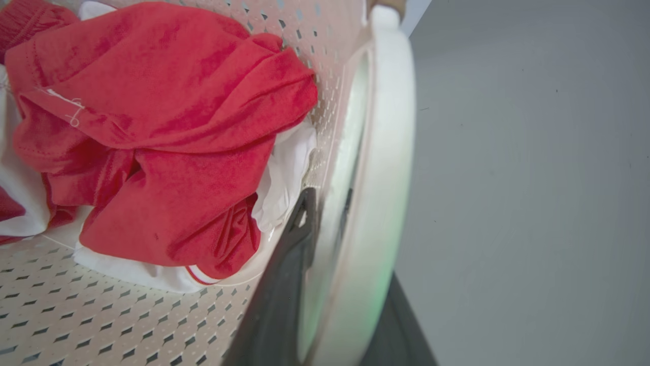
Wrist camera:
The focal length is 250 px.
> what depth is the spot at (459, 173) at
43.4 cm.
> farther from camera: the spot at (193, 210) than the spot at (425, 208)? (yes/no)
No.
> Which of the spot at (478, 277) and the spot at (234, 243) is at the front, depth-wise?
The spot at (234, 243).
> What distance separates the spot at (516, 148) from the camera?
44.8 cm.
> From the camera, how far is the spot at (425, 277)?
39.0 cm.
